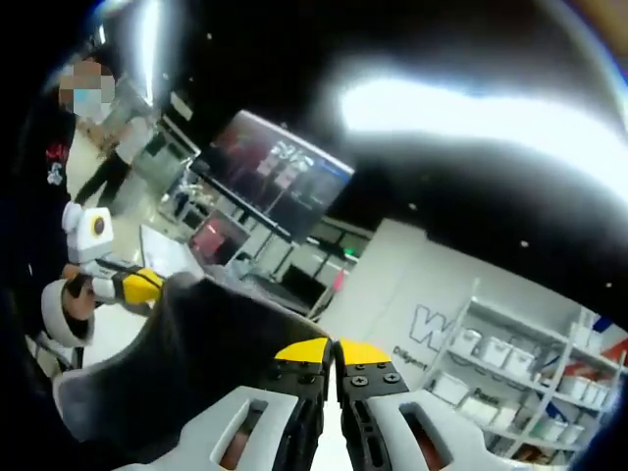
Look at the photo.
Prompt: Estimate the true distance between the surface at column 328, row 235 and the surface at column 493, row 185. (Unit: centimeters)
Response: Looks like 340.8 centimeters.

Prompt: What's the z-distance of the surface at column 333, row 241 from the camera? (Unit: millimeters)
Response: Maybe 4379 millimeters.

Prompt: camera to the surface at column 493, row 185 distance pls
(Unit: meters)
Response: 1.606 meters.

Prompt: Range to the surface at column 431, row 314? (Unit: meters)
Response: 2.399 meters, roughly.

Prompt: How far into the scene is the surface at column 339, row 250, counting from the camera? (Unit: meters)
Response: Roughly 4.199 meters.

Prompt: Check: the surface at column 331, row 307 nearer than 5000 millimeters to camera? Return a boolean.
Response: True

